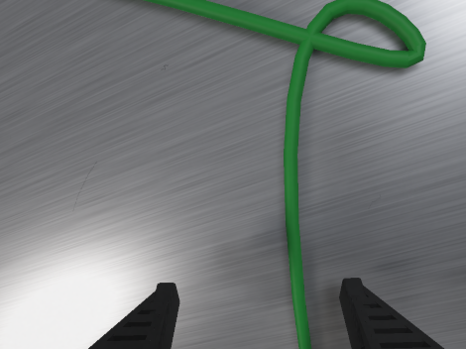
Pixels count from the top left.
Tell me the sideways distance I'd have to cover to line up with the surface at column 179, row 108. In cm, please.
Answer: My estimate is 2.8 centimetres left.
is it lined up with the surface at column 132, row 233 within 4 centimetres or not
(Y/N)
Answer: N
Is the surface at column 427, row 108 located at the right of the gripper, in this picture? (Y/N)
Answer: Y
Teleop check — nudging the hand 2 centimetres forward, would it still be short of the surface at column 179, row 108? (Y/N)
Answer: Y
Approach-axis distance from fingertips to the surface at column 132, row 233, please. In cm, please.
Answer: 3.3 centimetres.
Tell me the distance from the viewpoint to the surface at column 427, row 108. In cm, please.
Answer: Its depth is about 10.8 centimetres.
